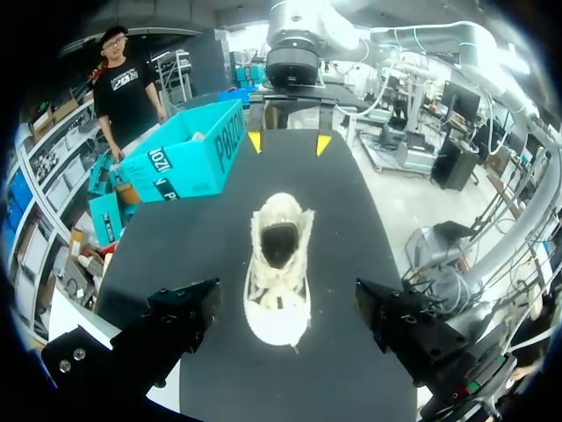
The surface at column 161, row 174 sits 38 centimeters from the camera.
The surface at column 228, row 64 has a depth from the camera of 144 centimeters.
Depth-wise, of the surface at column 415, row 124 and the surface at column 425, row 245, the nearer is the surface at column 425, row 245.
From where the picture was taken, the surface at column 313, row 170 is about 51 centimeters away.
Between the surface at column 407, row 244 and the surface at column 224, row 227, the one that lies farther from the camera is the surface at column 407, row 244.
